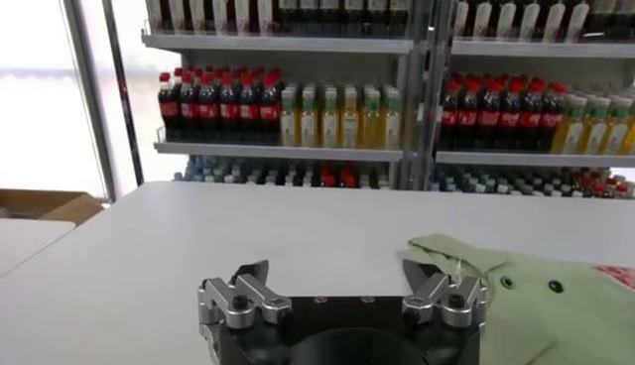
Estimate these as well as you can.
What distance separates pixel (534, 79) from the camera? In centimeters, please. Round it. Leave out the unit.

122

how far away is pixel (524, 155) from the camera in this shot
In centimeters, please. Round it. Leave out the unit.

112

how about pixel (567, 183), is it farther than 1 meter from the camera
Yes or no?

yes

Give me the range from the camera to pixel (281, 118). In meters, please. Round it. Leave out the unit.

1.14

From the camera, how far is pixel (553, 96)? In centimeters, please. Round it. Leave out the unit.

109

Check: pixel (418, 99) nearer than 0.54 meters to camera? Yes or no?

no

